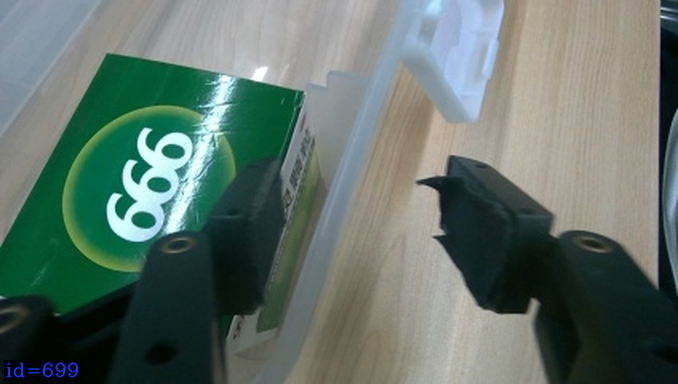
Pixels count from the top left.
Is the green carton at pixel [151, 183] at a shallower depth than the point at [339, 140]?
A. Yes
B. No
A.
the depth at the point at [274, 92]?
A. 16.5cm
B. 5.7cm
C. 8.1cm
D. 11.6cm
D.
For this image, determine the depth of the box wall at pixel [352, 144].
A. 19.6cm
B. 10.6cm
A.
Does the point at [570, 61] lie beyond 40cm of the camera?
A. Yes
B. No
B.
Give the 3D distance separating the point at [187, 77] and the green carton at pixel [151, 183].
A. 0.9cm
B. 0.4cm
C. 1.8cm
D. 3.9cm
D.
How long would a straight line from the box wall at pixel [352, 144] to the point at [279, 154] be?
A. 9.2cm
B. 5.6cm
A.
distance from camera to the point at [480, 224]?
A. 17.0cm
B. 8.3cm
B.
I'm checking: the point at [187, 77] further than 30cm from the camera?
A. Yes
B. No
B.
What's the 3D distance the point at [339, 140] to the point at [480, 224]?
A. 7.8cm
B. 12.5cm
B.
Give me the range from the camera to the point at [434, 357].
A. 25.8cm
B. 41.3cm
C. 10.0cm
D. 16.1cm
D.
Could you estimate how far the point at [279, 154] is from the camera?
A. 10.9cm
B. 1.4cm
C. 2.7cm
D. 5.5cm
A.
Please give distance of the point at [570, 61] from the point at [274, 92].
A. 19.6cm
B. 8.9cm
A.
